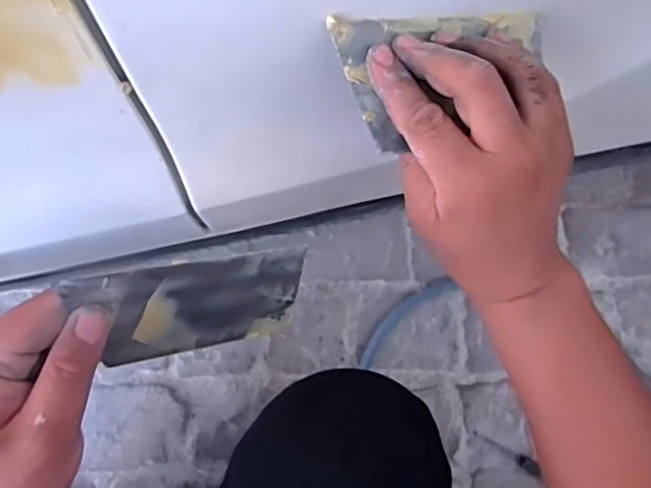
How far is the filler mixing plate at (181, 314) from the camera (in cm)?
33.6
